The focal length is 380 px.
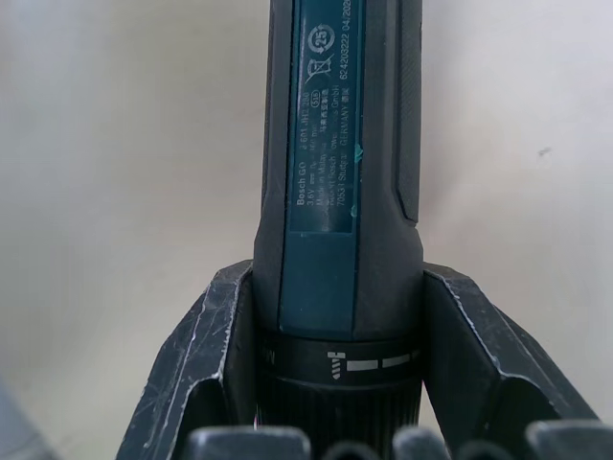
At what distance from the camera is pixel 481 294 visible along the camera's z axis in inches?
2.81

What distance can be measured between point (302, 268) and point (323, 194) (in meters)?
0.015

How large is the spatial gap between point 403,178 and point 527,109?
7.8 centimetres

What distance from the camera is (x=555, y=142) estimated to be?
4.74 inches

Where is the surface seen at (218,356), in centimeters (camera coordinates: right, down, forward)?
(-1.4, 2.1, 6.0)

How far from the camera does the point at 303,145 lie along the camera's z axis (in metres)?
0.073

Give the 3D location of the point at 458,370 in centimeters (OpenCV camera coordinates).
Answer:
(2.8, 2.6, 6.8)

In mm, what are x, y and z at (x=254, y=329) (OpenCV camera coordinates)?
(-11, 21, 79)

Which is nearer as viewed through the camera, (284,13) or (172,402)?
(172,402)

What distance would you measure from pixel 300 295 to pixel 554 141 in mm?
104

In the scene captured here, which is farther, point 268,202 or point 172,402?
point 268,202

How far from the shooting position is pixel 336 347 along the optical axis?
70 mm

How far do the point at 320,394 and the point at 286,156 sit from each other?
0.047 m

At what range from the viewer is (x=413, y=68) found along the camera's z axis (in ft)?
0.255

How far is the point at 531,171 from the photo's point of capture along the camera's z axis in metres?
0.120

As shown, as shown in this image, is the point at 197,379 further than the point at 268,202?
No

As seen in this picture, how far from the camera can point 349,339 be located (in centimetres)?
6.9

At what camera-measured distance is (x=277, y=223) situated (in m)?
0.076

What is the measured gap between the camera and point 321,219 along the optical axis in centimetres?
7.1
